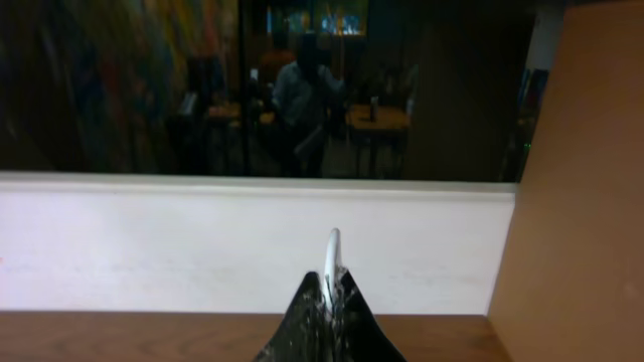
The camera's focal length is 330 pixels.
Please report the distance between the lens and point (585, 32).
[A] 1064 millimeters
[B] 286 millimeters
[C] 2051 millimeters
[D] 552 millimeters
D

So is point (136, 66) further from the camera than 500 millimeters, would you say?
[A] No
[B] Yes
B

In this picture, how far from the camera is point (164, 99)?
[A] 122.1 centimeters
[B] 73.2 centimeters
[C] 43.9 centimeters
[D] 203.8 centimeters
B

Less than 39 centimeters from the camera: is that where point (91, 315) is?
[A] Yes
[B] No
B

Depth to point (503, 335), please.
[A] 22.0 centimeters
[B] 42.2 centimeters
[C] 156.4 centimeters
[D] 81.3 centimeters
D

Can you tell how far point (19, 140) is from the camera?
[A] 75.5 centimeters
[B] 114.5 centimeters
A

